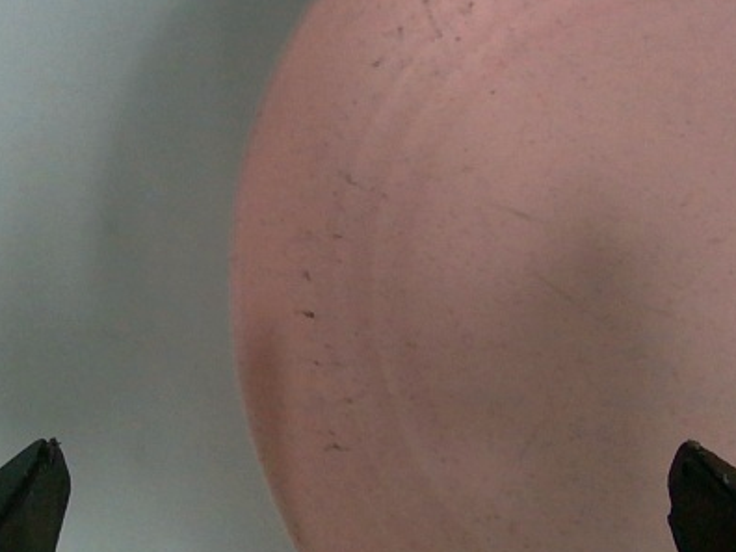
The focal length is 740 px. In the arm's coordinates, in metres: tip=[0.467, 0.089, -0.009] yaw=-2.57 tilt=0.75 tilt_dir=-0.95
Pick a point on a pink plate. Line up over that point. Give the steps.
Pink plate: pixel (556, 238)
Where the gripper would land: (336, 453)
Error right in the image ≈ 0.049 m
Error up in the image ≈ 0.047 m
Image right, in the arm's axes = (cos(yaw), sin(yaw)) = (cos(-2.57), sin(-2.57)) = (-0.841, -0.541)
Image up, in the arm's axes = (-sin(yaw), cos(yaw)) = (0.541, -0.841)
Move = error right · image right + error up · image up = 0.049 · (-0.841, -0.541) + 0.047 · (0.541, -0.841) = (-0.016, -0.066) m
Goal = tip + move = (0.467, 0.089) + (-0.016, -0.066) = (0.451, 0.023) m
Length of the move = √((-0.016)² + (-0.066)²) = 0.068 m
Already lined up (within 0.02 m)? 0.068 ≥ 0.02, so no
